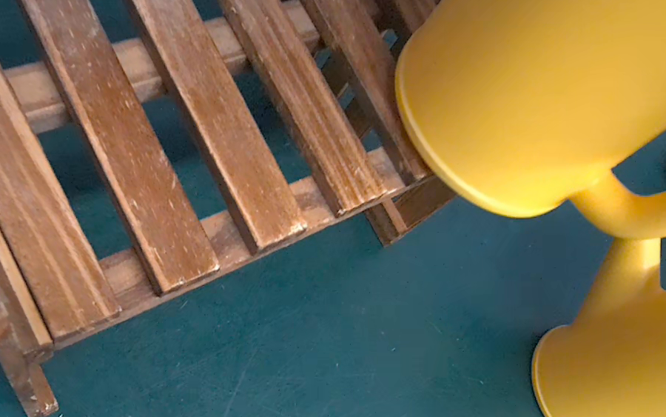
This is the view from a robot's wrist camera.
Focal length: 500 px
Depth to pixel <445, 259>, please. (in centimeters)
Close to 43.3 cm.
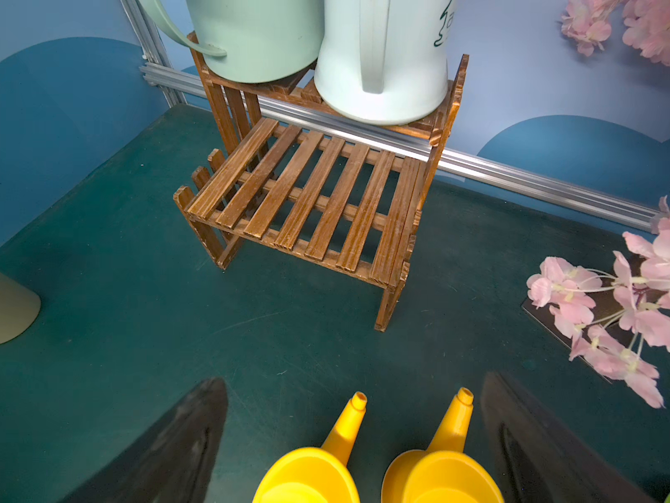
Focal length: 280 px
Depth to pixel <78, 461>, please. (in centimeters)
Close to 36.3 cm.
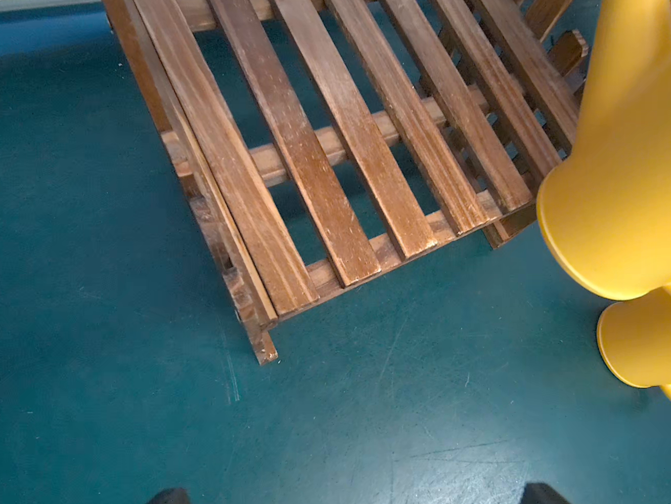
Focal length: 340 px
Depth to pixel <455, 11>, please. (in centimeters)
Close to 27.1 cm.
